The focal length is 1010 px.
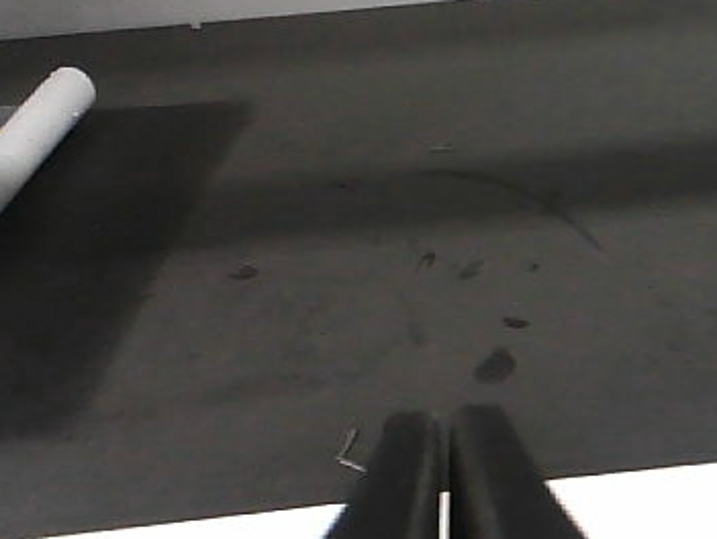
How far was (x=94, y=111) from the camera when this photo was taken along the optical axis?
796 mm

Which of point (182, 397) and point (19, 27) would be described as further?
point (19, 27)

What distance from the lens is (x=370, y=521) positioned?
3.54 inches

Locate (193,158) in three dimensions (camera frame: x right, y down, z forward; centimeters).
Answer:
(-11.4, -7.7, 69.8)

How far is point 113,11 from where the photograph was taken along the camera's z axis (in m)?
0.975

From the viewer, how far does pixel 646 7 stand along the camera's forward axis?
2.899 ft

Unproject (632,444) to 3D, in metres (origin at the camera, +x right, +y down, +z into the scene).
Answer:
(0.110, 0.071, 0.397)

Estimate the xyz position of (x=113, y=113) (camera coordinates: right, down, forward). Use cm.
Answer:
(-18.9, -12.1, 79.1)

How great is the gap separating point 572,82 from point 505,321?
330mm

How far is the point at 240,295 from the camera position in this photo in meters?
0.531

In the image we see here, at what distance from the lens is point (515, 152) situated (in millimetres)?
649

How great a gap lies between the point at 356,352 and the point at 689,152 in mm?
282

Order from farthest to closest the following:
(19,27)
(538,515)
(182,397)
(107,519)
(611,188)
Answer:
(19,27) → (611,188) → (182,397) → (107,519) → (538,515)

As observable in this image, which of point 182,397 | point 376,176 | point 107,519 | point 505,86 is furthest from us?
point 505,86

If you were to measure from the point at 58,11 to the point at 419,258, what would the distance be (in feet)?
1.936

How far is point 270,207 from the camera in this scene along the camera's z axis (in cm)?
61.8

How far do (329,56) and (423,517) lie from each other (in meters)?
0.797

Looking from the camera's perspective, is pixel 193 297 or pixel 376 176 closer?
pixel 193 297

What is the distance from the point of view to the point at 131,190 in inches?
26.00

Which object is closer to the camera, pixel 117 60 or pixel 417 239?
pixel 417 239

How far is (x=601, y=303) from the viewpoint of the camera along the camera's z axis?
483mm

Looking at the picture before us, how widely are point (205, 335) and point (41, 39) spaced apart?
58.5cm

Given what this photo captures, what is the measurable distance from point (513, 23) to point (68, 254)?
47.6 centimetres
